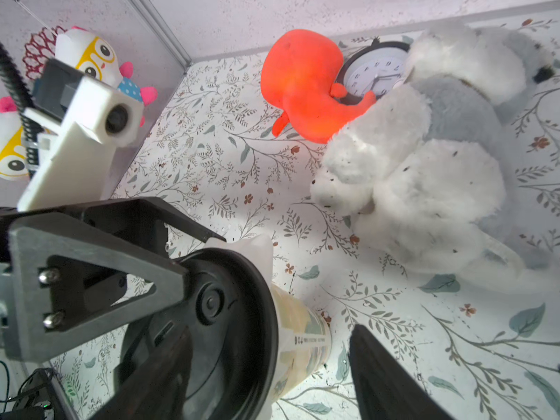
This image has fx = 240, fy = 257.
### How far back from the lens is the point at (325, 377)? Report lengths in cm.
24.5 centimetres

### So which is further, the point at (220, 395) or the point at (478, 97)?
The point at (478, 97)

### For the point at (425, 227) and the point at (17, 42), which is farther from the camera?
The point at (17, 42)

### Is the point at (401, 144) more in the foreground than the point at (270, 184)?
Yes

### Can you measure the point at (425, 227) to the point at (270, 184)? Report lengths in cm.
23.5 centimetres

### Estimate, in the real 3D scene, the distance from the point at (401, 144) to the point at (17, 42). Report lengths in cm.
70.1 centimetres

